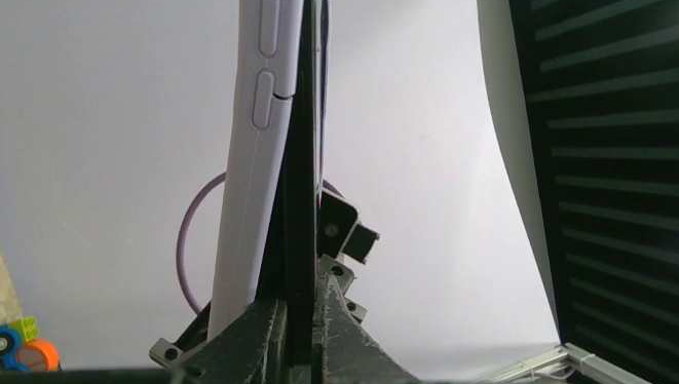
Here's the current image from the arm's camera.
Which object, the spot at [517, 71] or the spot at [448, 216], has more distance to the camera?
1) the spot at [448, 216]
2) the spot at [517, 71]
Answer: 2
Which of the two, the spot at [5, 213] or the spot at [511, 61], is further from the camera?
1) the spot at [5, 213]
2) the spot at [511, 61]
Answer: 2
Estimate the camera's range to the spot at [598, 246].
1) 2.29 m
2) 3.34 m
Answer: 1
The spot at [608, 254] — depth?
1) 1.50 m
2) 1.00 m
3) 3.36 m
4) 2.24 m
Answer: 4
Give me the range from the camera to the spot at [654, 376].
1) 1.07 m
2) 1.52 m
3) 2.16 m
4) 3.06 m
Answer: 3
